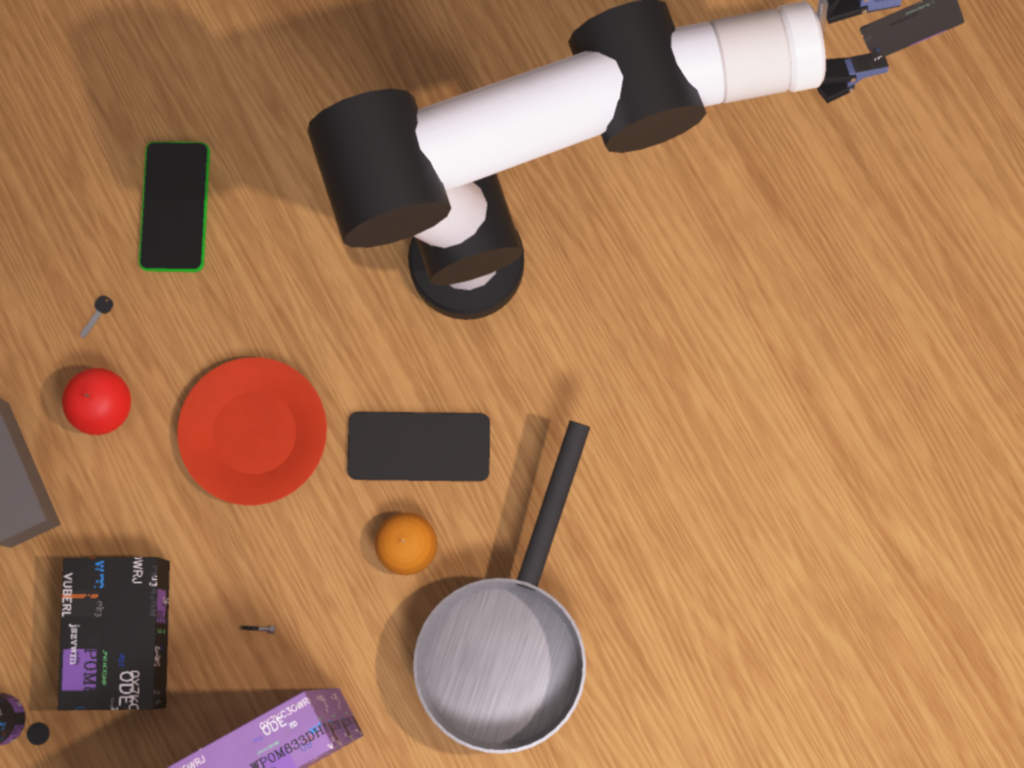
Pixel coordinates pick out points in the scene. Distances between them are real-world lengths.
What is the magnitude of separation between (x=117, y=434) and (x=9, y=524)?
0.15 meters

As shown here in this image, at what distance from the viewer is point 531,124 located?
1.39 metres

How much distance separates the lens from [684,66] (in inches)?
55.95

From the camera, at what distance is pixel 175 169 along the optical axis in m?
1.79

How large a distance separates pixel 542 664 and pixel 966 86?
0.79m

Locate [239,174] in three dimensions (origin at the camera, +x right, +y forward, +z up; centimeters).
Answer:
(-29.9, 180.0, 23.0)

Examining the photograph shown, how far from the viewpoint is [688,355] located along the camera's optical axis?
1.76m

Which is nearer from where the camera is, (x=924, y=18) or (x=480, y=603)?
(x=924, y=18)

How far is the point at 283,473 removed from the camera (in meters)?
1.73

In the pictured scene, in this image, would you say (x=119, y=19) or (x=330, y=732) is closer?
(x=330, y=732)

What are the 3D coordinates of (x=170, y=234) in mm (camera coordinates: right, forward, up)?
(-371, 1780, 162)

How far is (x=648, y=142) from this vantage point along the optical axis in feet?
4.85

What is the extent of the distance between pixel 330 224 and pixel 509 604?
456 millimetres

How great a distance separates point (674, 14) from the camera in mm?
1828

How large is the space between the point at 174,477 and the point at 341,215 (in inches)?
20.09

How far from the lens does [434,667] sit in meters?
1.70

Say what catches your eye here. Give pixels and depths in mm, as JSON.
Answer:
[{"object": "phone", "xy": [418, 446], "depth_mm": 1738}, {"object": "coin", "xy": [38, 733], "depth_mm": 1696}]

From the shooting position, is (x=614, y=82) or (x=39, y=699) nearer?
(x=614, y=82)
